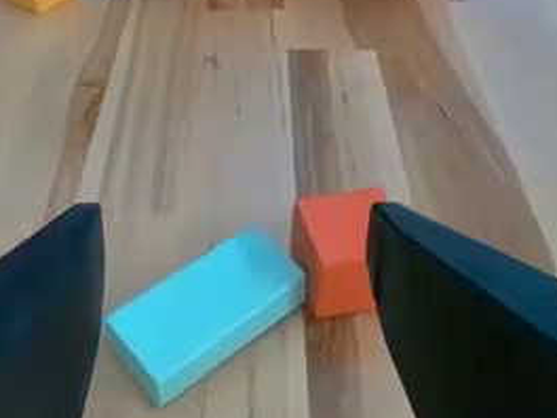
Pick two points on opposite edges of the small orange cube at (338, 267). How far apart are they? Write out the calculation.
Actual size ~ 3.9 cm
Endpoints: (338, 193), (338, 315)
Apparent size = 315 - 193 = 122 px
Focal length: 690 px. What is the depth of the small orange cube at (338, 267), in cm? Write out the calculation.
Depth = focal length * actual size / apparent size = 690 * 3.9 / 122 = 22.1 cm
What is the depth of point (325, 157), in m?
0.285
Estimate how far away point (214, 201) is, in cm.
26.9
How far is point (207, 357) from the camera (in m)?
0.205
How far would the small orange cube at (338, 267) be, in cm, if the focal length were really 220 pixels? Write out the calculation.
Depth = focal length * actual size / apparent size = 220 * 3.9 / 122 = 7.0 cm
